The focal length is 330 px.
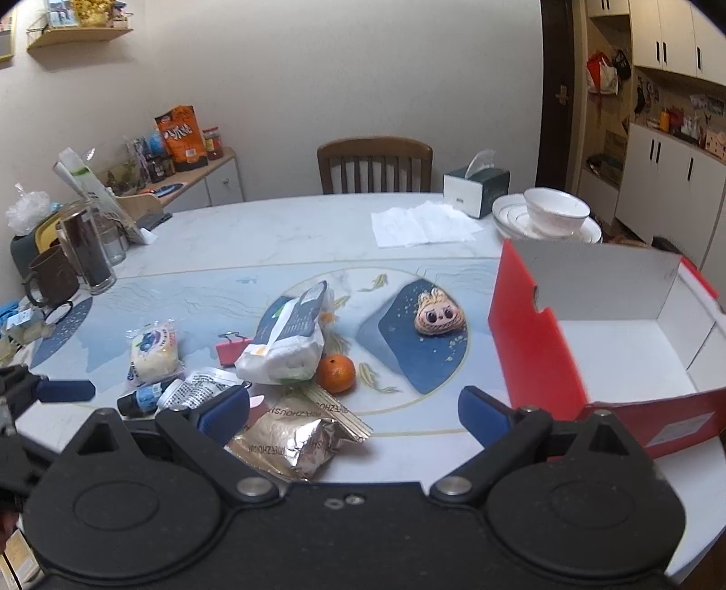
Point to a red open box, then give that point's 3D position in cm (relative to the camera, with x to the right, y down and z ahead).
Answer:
[536,350], at (14.1, 3.1, 23.7)

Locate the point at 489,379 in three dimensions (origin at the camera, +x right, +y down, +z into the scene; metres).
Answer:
(0.133, 0.068, 0.313)

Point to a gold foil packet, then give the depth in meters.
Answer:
[295,438], 0.232 meters

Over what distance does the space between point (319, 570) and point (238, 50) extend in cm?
150.1

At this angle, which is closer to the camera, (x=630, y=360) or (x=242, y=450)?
(x=242, y=450)

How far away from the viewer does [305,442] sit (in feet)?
0.752

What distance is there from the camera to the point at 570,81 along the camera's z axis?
204.6 centimetres

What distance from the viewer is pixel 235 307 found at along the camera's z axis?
0.435 metres

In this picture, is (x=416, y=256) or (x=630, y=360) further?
(x=416, y=256)

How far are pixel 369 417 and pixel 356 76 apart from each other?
1.258 m

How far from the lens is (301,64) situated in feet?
3.412

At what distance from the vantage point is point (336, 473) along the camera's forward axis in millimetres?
249

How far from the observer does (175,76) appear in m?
1.032

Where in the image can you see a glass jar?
(89, 250)

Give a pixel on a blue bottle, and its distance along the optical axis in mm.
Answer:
[143,397], 287 mm

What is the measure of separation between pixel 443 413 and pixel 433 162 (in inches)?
48.48

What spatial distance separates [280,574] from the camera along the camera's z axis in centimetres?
3.6

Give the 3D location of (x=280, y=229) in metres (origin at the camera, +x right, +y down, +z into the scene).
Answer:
(-0.144, -0.154, 0.625)

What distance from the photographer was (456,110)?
112.6 centimetres

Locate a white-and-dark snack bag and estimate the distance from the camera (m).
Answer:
[288,336], 0.281 m

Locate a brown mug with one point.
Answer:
(48, 277)

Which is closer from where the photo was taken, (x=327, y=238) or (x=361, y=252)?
(x=361, y=252)

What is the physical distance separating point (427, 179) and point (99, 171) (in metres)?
1.169
